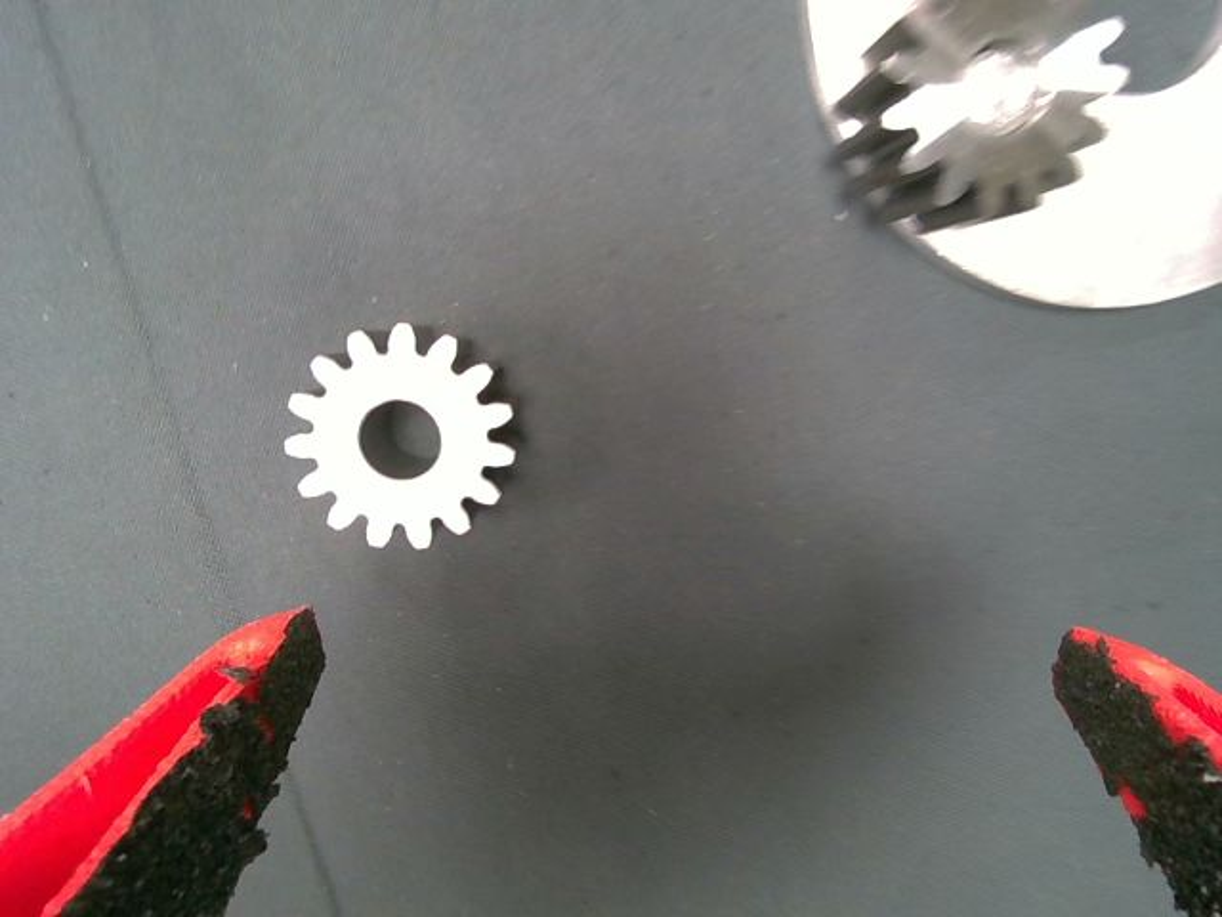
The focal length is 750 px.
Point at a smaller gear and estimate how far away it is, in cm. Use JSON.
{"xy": [363, 469], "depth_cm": 14.4}
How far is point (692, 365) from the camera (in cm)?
17.2
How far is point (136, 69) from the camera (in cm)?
15.0
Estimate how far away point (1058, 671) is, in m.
0.098
